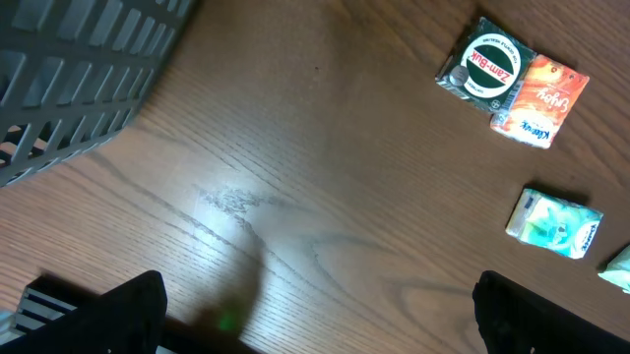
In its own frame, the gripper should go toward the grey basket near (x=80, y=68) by 12.9 cm to the left and 5.0 cm up.
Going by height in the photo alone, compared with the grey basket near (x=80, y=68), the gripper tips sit lower.
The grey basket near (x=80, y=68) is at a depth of 17.2 cm.
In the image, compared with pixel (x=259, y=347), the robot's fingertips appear higher.
